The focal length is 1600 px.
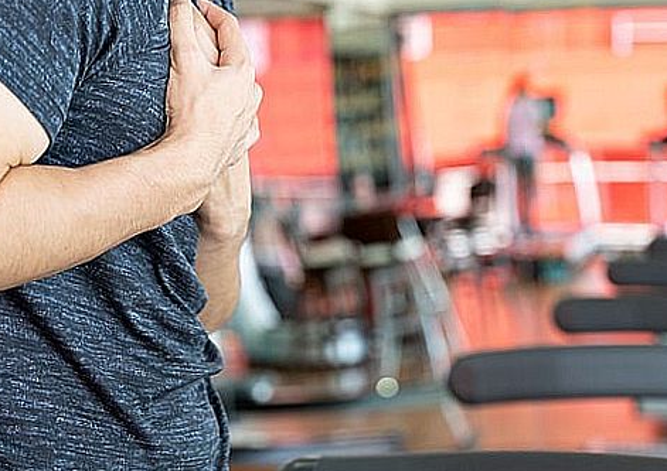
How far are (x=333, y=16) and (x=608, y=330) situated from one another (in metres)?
0.77

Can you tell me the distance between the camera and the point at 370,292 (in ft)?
18.1

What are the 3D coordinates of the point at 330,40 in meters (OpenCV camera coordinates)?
(0.00, -0.36, 2.99)

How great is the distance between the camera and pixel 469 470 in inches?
50.0

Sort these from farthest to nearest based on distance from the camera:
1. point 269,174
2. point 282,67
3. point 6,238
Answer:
point 269,174
point 282,67
point 6,238

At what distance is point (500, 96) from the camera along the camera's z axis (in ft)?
14.3

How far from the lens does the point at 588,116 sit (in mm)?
6109

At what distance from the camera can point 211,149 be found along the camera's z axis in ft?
3.09

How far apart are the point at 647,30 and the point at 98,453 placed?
459 cm

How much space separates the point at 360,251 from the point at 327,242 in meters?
0.53

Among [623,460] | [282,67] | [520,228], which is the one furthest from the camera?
[520,228]

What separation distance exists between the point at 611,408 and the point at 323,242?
1.00 meters

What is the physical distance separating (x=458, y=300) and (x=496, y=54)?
1.58m

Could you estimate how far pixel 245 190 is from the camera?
1104mm

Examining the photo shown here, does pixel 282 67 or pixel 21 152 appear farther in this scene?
pixel 282 67

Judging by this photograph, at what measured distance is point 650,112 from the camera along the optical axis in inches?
212

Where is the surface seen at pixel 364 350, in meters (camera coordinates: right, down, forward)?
(0.11, 0.39, 5.39)

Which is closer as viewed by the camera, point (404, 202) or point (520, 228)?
point (404, 202)

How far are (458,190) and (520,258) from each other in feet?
2.38

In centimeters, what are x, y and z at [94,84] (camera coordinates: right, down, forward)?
(-14, -9, 93)

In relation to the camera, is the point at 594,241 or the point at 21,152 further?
the point at 594,241

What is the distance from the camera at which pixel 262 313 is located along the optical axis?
5067 mm

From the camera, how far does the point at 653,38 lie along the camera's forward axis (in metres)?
5.08
